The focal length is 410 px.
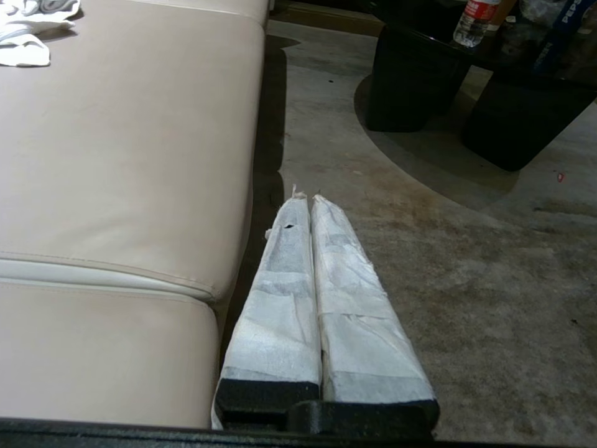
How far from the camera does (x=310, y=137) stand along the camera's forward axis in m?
1.374

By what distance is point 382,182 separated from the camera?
4.188 ft

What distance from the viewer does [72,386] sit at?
0.297 metres

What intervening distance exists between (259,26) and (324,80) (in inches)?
32.47

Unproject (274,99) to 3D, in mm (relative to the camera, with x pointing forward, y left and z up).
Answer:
(1504, 93, 462)

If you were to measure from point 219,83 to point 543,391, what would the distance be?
2.934 feet

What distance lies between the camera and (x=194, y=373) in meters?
0.331

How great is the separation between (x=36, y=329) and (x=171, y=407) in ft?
0.445

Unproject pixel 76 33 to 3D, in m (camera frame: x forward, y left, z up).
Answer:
(0.677, 0.386, 0.332)

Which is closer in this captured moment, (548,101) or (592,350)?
(592,350)

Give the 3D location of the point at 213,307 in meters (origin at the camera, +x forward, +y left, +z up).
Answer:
(0.414, 0.089, -0.087)

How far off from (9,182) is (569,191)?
1605 mm

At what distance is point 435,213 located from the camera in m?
1.216

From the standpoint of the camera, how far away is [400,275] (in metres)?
1.020

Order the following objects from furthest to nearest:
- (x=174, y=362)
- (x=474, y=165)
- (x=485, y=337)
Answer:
(x=474, y=165) > (x=485, y=337) > (x=174, y=362)

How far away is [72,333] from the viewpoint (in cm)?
32.8

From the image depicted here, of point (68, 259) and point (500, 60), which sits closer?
point (68, 259)

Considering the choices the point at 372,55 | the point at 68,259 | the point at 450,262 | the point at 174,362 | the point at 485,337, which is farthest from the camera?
the point at 372,55

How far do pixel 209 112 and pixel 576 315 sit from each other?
1.016 metres

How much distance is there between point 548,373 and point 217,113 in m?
0.884

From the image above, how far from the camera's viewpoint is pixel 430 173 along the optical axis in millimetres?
1355

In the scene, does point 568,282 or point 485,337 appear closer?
point 485,337

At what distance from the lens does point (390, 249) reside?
1079mm
